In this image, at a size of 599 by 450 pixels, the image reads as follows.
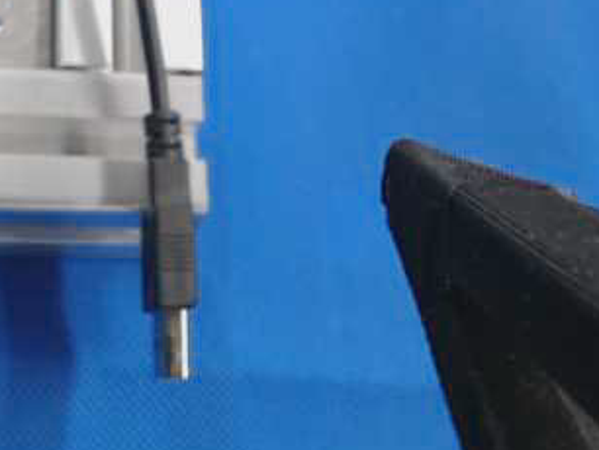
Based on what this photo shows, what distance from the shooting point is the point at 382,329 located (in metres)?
0.267

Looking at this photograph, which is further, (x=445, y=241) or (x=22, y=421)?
(x=22, y=421)

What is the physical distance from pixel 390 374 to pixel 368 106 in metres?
0.062

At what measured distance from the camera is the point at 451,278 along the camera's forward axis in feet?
0.456

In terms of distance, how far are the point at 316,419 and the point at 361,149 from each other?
2.46 inches

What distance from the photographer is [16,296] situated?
0.811 ft

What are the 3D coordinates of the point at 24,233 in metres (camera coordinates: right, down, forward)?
(-0.053, 0.002, 0.238)

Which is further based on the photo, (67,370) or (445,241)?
(67,370)

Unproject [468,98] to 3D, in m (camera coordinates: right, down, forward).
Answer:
(0.039, -0.029, 0.294)

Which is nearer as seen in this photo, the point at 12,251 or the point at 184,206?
the point at 184,206

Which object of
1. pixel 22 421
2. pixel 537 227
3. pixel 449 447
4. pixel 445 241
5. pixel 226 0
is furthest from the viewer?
pixel 226 0

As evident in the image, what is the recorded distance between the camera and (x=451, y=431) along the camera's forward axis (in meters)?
0.263

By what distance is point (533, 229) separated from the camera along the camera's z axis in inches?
4.60

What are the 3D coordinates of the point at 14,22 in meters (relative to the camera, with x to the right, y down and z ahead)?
(-0.057, -0.040, 0.243)

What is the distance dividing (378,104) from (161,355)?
0.314ft

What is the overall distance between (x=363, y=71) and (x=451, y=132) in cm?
2.4

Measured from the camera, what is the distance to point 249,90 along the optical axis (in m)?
0.279

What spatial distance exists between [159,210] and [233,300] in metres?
0.046

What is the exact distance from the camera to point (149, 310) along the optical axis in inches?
8.71

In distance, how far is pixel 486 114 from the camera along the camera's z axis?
0.965 feet

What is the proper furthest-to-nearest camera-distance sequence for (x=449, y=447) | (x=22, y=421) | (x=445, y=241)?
1. (x=449, y=447)
2. (x=22, y=421)
3. (x=445, y=241)

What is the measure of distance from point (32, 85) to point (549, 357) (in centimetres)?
14.9

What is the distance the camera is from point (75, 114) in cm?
23.8
